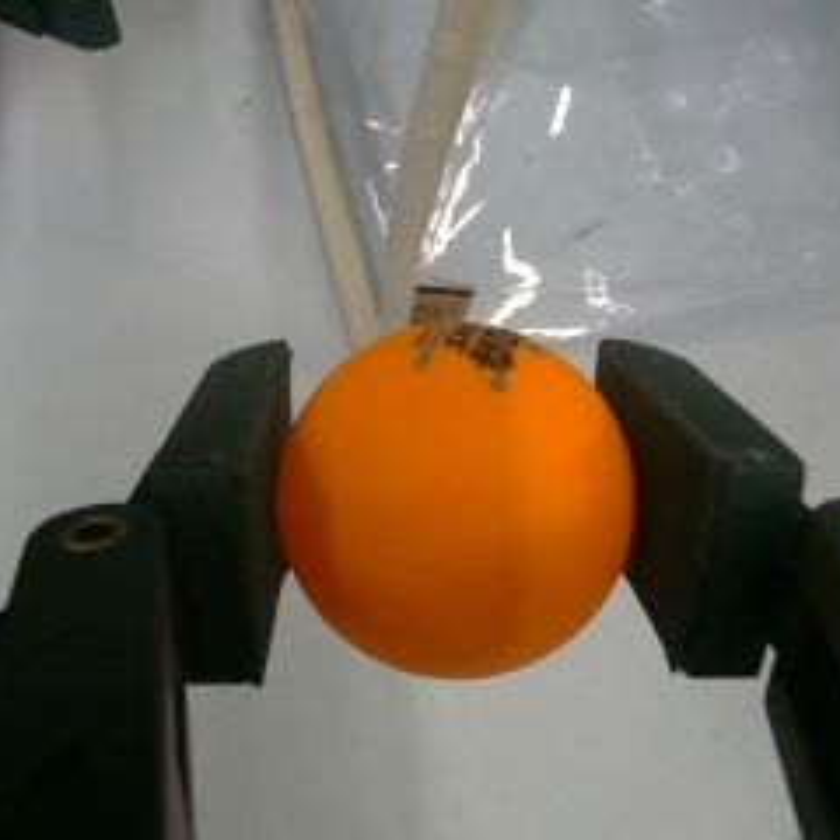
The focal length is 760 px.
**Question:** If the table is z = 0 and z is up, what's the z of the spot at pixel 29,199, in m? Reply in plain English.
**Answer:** The spot at pixel 29,199 is 0.000 metres above the table.

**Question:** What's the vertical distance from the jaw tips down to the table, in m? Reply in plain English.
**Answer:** The tool tip's height over the table is 0.145 metres.

